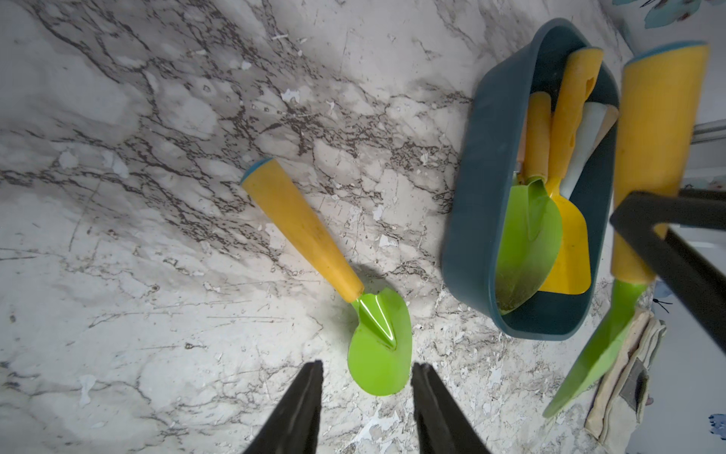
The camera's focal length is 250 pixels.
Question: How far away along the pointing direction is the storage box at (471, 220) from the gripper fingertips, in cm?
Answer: Approximately 12.9 cm.

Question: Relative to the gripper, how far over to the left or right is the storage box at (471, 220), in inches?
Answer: 3.4 in to the right.

